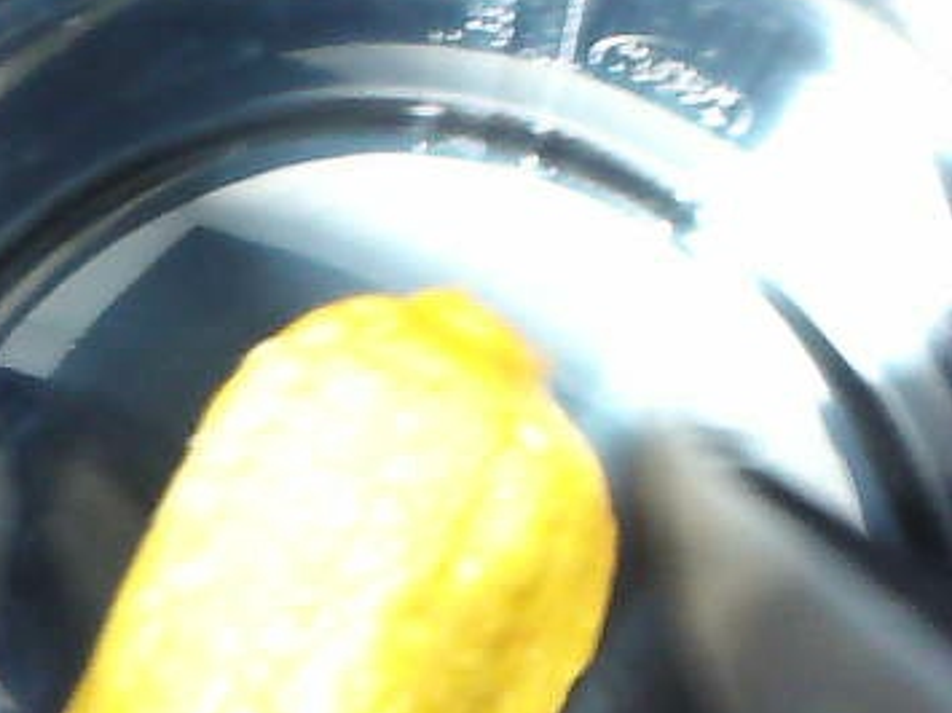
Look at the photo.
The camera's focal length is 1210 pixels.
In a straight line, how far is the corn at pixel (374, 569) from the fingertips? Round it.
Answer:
It's 4 cm.
